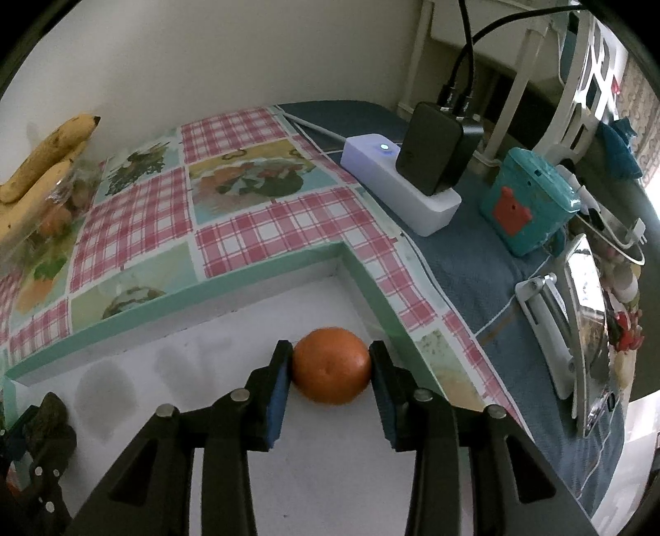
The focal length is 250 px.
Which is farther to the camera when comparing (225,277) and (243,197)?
(243,197)

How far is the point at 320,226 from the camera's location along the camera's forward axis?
172 mm

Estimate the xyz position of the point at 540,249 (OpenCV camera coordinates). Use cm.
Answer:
(24.3, -3.9, 21.2)

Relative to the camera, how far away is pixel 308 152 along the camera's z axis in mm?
240

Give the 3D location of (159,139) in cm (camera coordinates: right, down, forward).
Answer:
(-23.1, -19.6, 24.6)

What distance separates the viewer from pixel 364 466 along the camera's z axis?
10.2 centimetres

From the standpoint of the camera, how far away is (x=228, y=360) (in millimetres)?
124

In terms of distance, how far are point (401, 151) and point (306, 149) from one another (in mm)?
115

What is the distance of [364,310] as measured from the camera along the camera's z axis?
0.456 feet

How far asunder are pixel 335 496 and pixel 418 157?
0.726 ft

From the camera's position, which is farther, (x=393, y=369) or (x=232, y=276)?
(x=232, y=276)

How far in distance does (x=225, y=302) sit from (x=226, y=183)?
4.70 inches

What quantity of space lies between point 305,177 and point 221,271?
0.108 meters

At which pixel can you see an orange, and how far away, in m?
[331,365], 0.100 m

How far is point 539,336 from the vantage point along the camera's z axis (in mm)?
152

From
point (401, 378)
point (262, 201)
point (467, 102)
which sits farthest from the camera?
point (262, 201)

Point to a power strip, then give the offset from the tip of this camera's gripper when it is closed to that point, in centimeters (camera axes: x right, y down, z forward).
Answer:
(400, 194), offset (5.6, -10.8, 5.9)

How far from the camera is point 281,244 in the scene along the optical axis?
0.161 meters

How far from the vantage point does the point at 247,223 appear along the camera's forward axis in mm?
166
